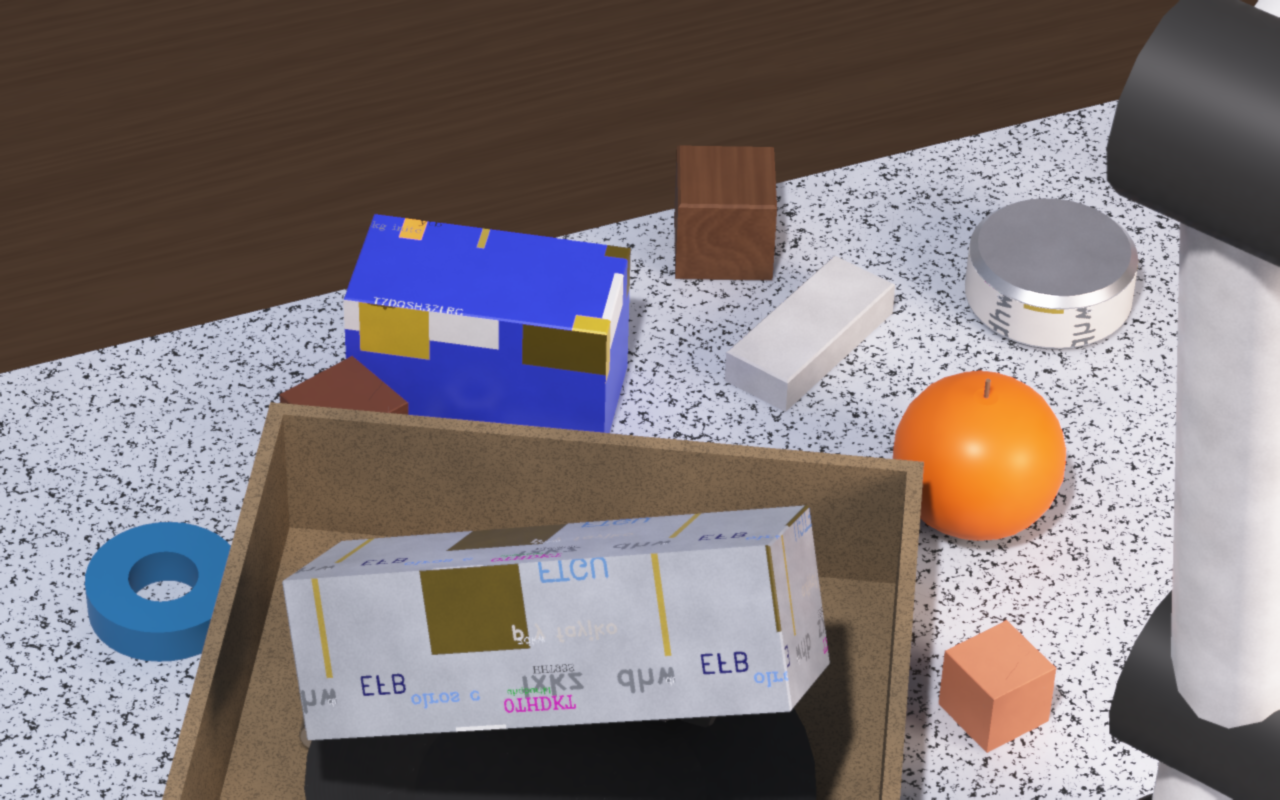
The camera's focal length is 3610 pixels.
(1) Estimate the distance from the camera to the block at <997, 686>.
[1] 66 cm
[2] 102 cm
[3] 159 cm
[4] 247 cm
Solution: [3]
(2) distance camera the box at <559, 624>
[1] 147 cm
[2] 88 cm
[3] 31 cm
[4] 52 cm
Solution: [1]
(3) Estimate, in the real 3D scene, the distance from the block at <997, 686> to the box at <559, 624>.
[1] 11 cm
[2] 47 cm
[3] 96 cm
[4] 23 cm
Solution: [4]
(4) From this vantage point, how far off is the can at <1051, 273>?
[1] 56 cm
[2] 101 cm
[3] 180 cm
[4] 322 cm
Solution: [3]
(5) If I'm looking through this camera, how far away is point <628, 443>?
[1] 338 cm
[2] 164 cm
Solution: [2]
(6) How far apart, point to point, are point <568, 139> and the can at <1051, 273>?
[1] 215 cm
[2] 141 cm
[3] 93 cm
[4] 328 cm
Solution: [2]
